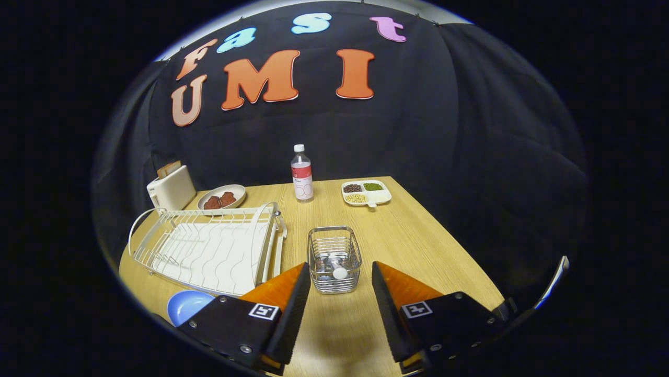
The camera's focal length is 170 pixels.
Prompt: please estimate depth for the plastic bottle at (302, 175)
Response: 469 mm.

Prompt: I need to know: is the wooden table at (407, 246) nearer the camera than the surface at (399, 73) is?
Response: Yes.

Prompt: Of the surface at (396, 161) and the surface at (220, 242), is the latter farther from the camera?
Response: No.

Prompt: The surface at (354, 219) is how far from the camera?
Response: 441 mm.

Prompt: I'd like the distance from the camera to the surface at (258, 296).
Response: 83 mm.

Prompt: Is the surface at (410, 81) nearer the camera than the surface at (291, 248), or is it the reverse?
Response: The surface at (291, 248).

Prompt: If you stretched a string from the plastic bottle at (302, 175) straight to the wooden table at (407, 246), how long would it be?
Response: 342 mm.

